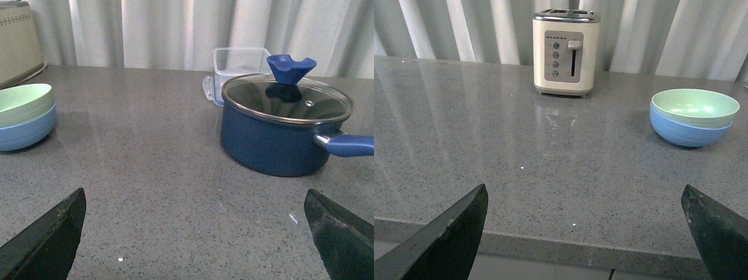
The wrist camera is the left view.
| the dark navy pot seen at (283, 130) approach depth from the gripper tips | 19.9 centimeters |
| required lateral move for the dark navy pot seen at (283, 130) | right |
